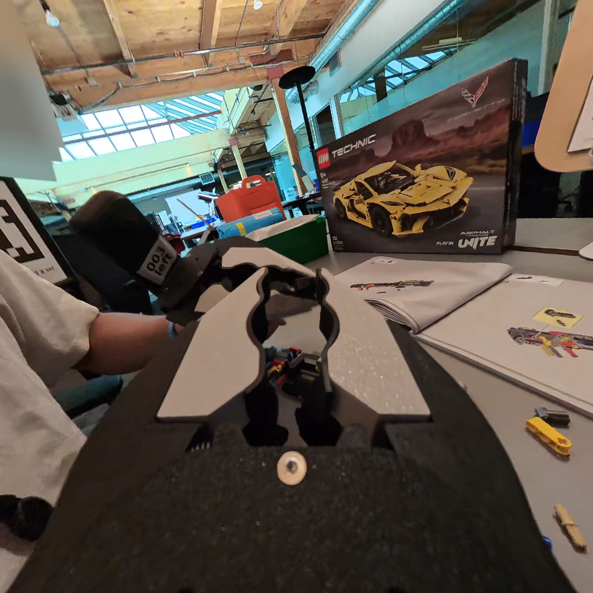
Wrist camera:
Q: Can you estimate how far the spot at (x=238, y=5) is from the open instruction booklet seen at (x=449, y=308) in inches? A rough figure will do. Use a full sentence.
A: The actual distance between the open instruction booklet seen at (x=449, y=308) and the spot at (x=238, y=5) is close to 213 inches.
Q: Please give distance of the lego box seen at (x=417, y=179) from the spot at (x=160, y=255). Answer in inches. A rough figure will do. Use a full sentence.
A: Between the lego box seen at (x=417, y=179) and the spot at (x=160, y=255), the distance is 18 inches.
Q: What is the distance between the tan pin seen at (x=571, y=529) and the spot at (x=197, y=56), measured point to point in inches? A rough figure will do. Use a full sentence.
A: The 3D distance between the tan pin seen at (x=571, y=529) and the spot at (x=197, y=56) comes to 236 inches.
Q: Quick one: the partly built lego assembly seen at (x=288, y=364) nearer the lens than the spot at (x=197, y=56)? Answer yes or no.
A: Yes.
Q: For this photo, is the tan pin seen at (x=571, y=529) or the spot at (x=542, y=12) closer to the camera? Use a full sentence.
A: Of the tan pin seen at (x=571, y=529) and the spot at (x=542, y=12), nearest the camera position is the tan pin seen at (x=571, y=529).
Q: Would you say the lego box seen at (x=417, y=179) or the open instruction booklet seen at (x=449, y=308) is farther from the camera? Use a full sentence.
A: Between the lego box seen at (x=417, y=179) and the open instruction booklet seen at (x=449, y=308), the one lying at greater depth is the lego box.
